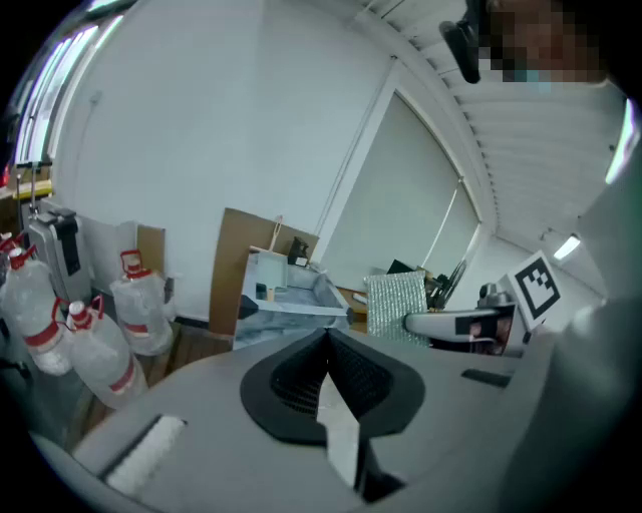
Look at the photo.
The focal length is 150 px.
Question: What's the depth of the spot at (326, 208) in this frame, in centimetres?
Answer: 100.5 centimetres or so.

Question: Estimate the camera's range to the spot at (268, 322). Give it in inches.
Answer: The depth is 20.3 inches.

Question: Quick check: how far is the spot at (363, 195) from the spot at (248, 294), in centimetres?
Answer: ~112.9 centimetres

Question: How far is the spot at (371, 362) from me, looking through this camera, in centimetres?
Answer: The spot at (371, 362) sits about 6.2 centimetres away.

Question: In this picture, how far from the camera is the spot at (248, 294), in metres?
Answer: Somewhere near 0.523 metres.

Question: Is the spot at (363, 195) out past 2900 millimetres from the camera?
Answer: Nope

